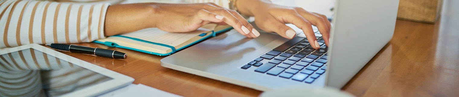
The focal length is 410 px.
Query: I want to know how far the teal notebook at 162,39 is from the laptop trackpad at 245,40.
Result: 5.4 inches
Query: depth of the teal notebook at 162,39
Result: 26.4 inches
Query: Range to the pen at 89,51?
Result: 24.2 inches
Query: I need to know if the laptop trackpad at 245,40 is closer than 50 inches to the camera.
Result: yes
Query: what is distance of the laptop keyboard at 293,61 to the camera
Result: 21.5 inches
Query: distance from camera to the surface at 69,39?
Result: 26.9 inches
